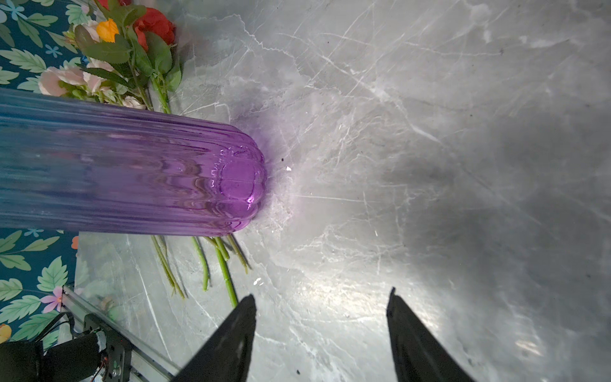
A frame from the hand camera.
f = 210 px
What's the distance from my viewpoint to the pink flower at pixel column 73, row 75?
The depth is 36.5 cm.
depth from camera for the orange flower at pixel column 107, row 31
Around 33.5 cm.
